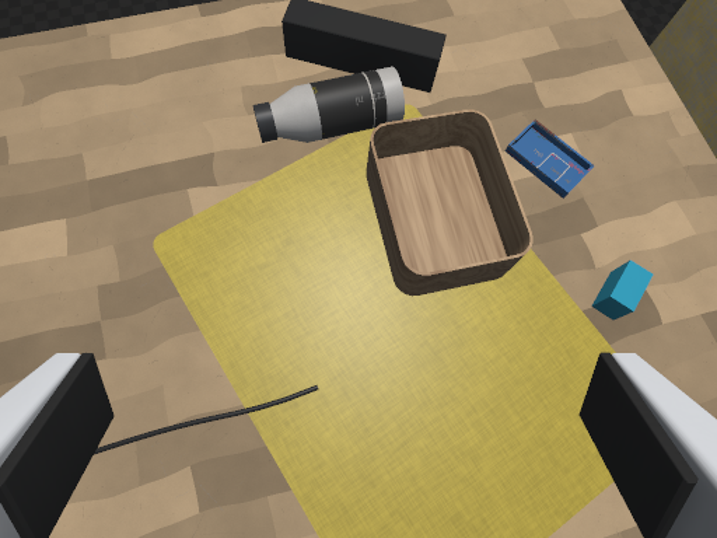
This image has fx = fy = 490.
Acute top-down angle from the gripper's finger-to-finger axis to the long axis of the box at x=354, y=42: 15°
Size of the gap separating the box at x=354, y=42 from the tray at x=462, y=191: 5.7 centimetres
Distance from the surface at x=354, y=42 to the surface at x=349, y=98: 6.2 centimetres
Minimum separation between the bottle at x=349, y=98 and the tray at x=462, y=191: 2.0 centimetres
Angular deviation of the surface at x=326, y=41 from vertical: 0°
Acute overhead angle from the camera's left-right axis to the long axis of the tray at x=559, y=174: 45°
